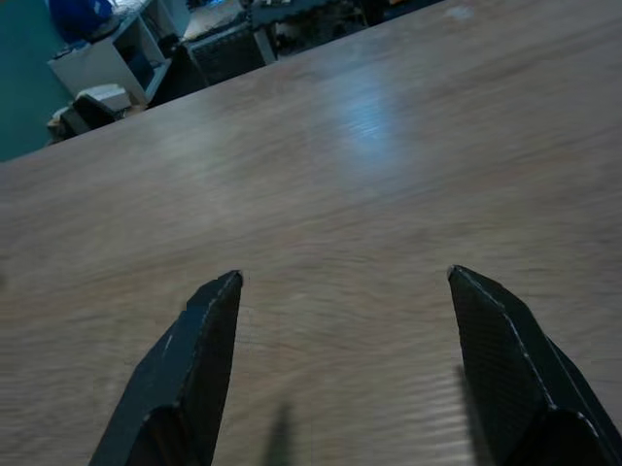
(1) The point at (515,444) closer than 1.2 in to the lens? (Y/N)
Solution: N
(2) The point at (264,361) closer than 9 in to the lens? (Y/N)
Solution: Y
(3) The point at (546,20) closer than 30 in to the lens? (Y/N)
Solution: Y
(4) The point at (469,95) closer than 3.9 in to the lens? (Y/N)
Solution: N
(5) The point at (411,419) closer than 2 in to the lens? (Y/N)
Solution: N
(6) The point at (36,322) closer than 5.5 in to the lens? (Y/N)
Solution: N
